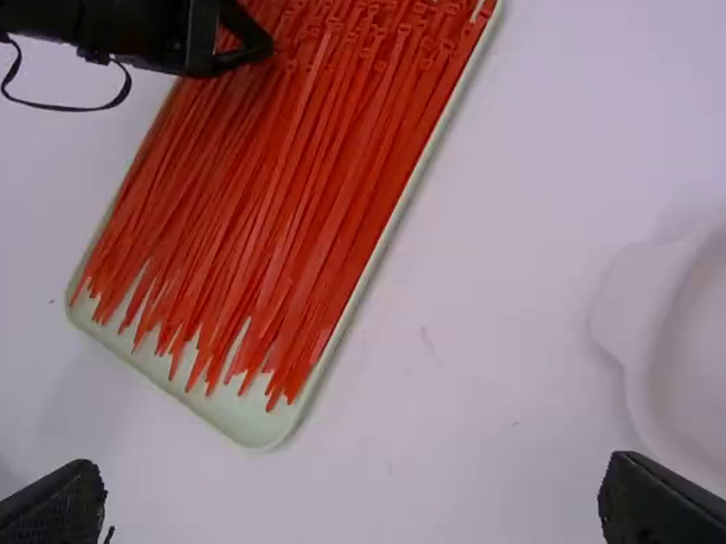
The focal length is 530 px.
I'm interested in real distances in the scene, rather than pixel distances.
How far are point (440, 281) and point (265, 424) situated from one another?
0.498 feet

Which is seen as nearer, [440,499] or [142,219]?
[440,499]

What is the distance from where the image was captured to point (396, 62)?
1.252ft

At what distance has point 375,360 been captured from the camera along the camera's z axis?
0.337 meters

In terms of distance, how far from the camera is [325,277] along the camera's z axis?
360 mm

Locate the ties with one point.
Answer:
[281, 182]

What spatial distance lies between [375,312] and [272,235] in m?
0.100

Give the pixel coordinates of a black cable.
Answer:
(62, 108)

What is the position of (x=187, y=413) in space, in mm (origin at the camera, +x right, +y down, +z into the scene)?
(-129, 105, 379)

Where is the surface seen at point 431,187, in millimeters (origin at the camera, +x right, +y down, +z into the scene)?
(46, -56, 357)

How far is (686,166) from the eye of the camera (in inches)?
11.79

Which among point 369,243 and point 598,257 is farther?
point 369,243

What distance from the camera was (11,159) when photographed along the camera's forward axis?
0.559 meters

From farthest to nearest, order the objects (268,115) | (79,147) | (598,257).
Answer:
(79,147) > (268,115) > (598,257)

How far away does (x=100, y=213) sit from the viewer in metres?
0.478

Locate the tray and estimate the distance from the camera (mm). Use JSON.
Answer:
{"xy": [256, 427], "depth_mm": 353}

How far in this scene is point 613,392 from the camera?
0.918 ft

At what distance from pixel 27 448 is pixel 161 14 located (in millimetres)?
365

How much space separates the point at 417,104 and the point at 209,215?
0.595 feet

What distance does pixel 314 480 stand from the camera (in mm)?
328
